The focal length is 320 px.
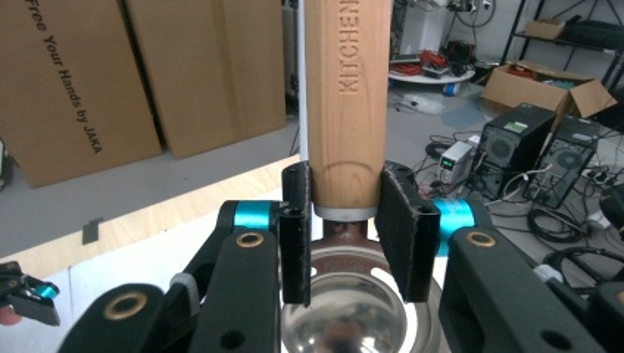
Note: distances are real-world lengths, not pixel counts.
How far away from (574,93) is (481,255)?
2476mm

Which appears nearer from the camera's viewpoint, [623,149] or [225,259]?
[225,259]

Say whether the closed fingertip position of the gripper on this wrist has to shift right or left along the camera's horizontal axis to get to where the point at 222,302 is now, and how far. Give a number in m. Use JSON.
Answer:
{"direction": "left", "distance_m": 0.023}

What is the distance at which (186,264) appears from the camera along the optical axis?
1.392ft

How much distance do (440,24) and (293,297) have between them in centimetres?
305.9

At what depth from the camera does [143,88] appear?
1611 millimetres

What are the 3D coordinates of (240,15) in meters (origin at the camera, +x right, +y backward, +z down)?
(-0.358, -1.607, -0.811)

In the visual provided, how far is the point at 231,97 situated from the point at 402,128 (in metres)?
1.129

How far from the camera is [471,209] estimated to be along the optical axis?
80 millimetres

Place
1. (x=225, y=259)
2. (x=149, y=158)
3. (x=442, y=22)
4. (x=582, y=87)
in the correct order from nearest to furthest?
(x=225, y=259), (x=149, y=158), (x=582, y=87), (x=442, y=22)

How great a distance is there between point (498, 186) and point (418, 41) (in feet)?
5.455

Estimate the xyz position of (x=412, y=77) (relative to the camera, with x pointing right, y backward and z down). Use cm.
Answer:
(82.0, -258.7, -80.1)

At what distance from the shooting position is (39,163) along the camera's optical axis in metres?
1.489

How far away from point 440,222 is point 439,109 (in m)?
2.546

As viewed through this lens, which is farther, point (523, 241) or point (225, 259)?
point (523, 241)

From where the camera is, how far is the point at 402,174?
9.6cm

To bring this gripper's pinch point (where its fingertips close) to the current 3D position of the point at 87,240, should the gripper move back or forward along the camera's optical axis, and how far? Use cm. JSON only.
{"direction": "forward", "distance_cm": 36.5}

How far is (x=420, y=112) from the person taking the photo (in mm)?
2360

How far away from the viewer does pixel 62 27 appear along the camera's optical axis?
4.265ft

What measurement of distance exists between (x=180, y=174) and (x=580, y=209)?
194.2cm

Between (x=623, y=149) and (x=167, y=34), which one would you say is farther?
(x=623, y=149)

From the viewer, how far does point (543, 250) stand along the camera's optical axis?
1.281m

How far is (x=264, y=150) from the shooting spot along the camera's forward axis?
1.885 metres

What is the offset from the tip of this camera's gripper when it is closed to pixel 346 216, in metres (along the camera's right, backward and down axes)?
(0.002, 0.009, 0.007)

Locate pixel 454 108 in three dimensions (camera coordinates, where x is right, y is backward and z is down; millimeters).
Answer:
(1082, -2425, -517)

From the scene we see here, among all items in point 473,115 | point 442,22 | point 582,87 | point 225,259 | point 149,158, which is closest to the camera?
point 225,259

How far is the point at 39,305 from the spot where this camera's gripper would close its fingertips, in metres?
0.290
